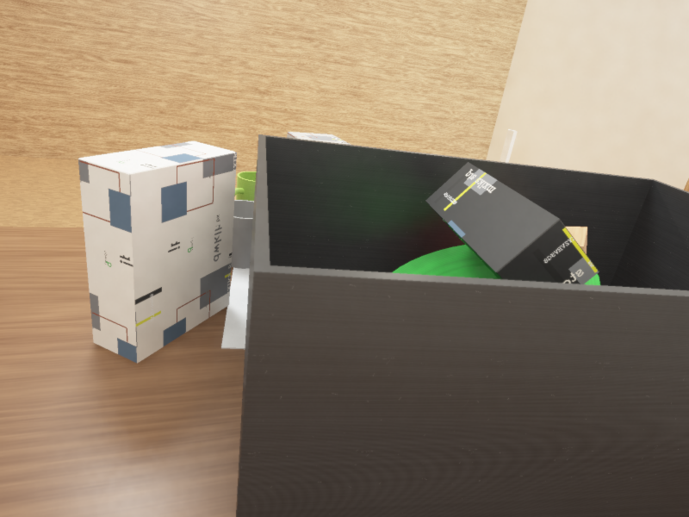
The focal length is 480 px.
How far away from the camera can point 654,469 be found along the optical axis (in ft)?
1.266

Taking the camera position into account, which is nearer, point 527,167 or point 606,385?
point 606,385

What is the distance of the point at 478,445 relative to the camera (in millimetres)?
342

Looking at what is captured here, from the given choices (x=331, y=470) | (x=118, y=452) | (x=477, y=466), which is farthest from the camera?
(x=118, y=452)

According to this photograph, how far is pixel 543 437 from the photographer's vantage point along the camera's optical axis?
0.349 metres

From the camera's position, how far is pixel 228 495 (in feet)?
1.256

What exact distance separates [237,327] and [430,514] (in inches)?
12.80

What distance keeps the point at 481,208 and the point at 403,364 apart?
0.261 meters

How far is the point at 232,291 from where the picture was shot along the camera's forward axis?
67.9 cm

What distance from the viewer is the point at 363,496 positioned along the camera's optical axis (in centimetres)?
34.6

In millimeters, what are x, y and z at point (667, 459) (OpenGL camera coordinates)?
(260, -161, -383)

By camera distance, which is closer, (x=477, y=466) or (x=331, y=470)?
(x=331, y=470)

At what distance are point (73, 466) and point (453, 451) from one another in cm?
30.2

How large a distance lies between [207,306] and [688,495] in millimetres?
523

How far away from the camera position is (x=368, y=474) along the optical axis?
0.337 metres

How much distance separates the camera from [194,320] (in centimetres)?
58.0

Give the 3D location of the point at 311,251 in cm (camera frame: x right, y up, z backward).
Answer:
(-4.8, 1.1, -68.7)

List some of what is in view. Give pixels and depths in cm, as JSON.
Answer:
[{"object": "box", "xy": [157, 242], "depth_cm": 48.4}]
